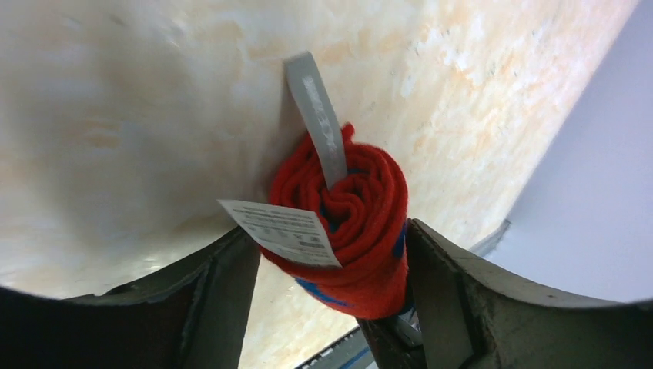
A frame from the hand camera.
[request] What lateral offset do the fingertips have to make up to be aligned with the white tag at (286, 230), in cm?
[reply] 1.5 centimeters to the left
